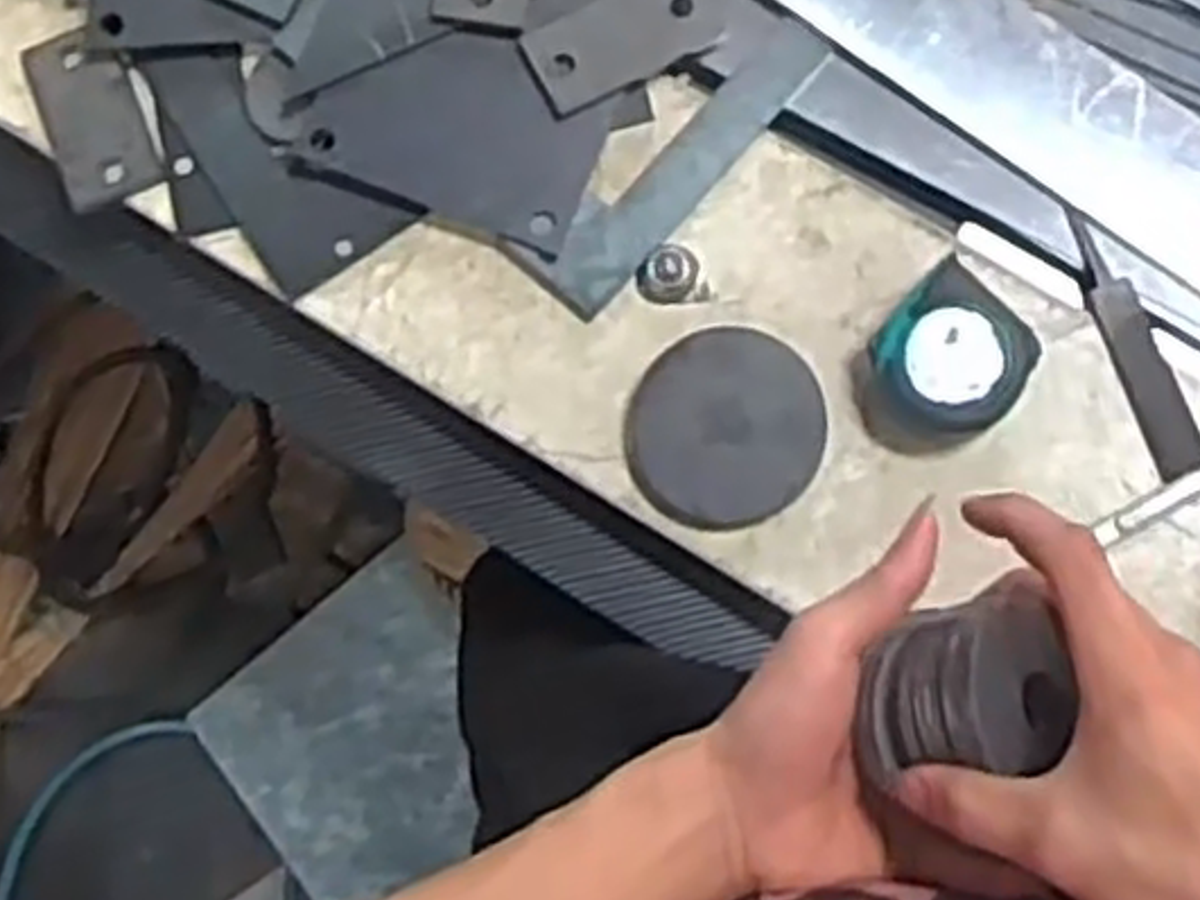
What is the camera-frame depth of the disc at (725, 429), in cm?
76.6
